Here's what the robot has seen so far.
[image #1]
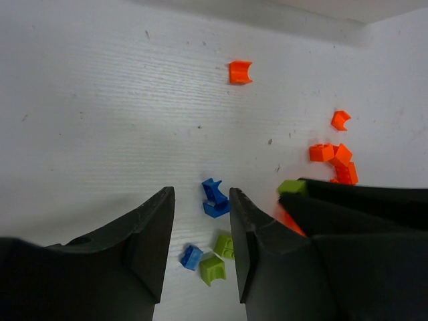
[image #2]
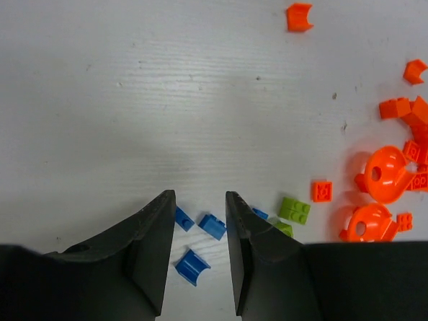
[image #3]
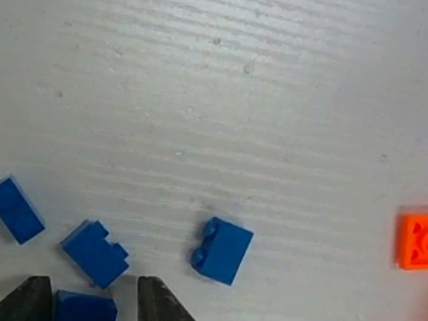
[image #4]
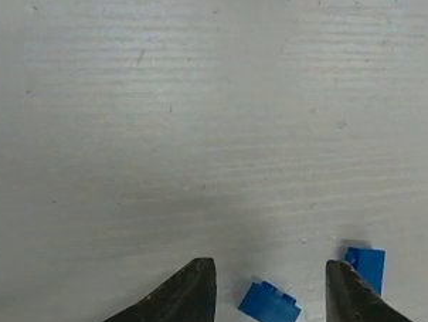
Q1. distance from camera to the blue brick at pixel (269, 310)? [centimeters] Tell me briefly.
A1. 16.4cm or so.

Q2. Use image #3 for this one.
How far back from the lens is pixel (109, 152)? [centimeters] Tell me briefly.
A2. About 14.8cm.

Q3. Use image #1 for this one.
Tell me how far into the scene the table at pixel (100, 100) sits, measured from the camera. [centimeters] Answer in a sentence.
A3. I'd say 16.7cm.

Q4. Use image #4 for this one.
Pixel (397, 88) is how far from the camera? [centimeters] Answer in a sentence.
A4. It's 18.6cm away.

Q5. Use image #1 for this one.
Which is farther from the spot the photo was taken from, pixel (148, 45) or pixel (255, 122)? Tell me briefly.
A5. Pixel (255, 122), by depth.

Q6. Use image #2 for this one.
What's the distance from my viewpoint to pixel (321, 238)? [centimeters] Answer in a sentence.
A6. I'd say 22.6cm.

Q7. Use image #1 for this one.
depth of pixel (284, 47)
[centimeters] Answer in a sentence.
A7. It's roughly 23.5cm from the lens.

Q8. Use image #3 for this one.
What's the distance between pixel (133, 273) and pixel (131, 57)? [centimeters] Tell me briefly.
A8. About 5.8cm.

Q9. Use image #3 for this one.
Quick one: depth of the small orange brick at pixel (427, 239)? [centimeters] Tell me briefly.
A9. Close to 17.3cm.

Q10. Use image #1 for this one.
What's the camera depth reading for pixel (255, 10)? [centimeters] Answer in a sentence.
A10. Pixel (255, 10) sits about 21.6cm away.

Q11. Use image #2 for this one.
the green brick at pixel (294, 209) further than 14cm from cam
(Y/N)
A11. Y

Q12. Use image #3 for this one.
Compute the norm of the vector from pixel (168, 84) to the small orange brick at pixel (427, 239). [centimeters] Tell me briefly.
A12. Best guess: 8.8cm.

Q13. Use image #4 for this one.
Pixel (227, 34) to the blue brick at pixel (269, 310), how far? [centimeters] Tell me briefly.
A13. roughly 8.4cm

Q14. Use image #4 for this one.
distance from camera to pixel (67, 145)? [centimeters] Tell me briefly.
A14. 15.9cm, roughly.

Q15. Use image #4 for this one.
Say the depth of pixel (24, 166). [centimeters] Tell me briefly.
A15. Depth: 15.6cm.

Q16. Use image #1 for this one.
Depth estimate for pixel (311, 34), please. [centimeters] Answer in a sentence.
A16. I'd estimate 24.8cm.

